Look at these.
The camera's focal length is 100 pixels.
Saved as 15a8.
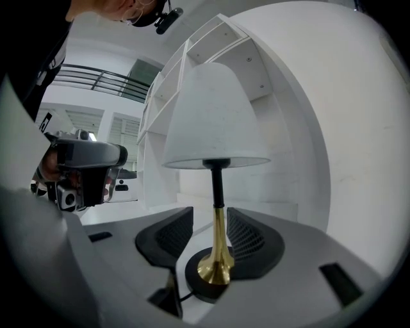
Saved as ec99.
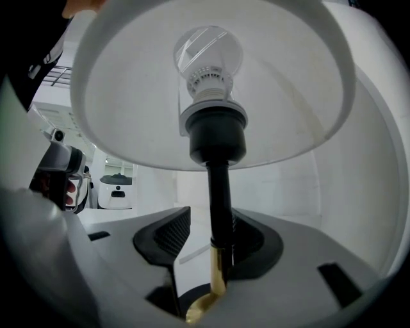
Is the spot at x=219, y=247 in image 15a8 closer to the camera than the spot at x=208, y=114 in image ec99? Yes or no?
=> No.
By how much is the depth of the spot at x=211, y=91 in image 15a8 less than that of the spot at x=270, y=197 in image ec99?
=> 152 millimetres.
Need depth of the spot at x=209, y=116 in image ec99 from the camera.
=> Roughly 88 millimetres.
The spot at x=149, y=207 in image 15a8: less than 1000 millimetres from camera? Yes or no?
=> Yes.
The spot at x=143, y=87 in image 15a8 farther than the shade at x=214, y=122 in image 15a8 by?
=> Roughly 2036 millimetres.
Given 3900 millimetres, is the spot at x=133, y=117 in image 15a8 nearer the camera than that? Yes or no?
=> Yes.
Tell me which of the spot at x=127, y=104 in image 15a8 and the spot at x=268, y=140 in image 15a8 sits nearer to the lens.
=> The spot at x=268, y=140 in image 15a8.
